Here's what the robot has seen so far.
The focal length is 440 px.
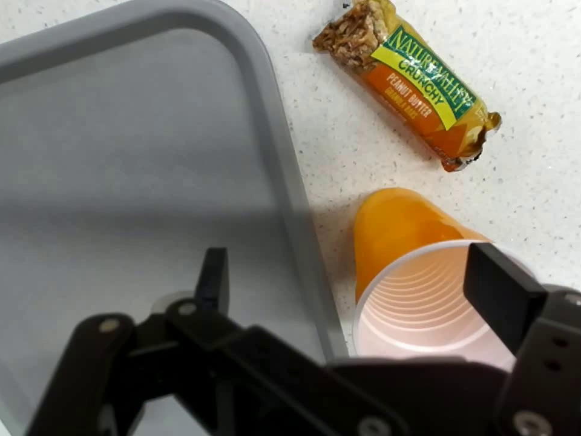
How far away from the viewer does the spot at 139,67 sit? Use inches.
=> 10.8 inches
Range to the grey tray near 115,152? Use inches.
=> 11.7 inches
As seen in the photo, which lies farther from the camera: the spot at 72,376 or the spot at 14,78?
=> the spot at 14,78
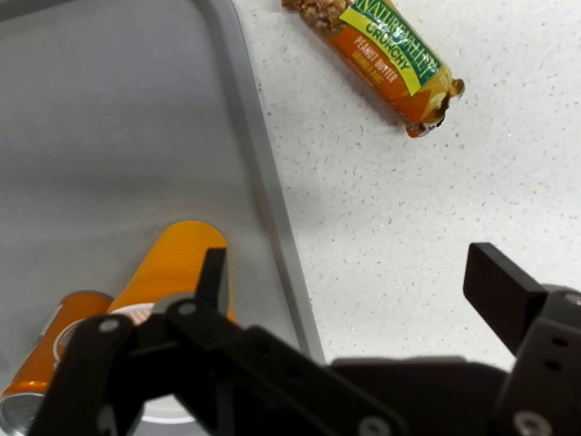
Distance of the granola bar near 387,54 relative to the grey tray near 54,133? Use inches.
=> 8.9 inches
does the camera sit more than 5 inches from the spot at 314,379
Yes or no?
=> no
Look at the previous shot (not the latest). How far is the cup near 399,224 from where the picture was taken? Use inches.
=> 9.8 inches
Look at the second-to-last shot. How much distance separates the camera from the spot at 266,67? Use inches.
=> 10.3 inches
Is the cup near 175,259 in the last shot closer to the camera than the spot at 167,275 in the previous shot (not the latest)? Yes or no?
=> yes
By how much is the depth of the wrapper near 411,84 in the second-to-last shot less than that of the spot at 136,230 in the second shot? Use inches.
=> 3.0 inches
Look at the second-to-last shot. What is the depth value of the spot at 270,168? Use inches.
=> 11.8 inches
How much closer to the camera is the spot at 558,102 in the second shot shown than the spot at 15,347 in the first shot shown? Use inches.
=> 2.0 inches
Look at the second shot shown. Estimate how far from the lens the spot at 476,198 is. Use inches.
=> 13.4 inches
